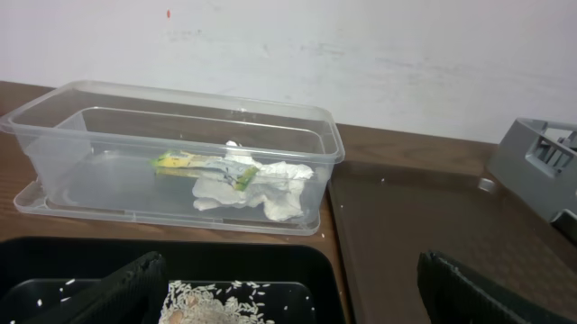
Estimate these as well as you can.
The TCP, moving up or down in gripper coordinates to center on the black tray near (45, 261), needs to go 10.5 cm down.
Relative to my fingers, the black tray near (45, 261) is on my left.
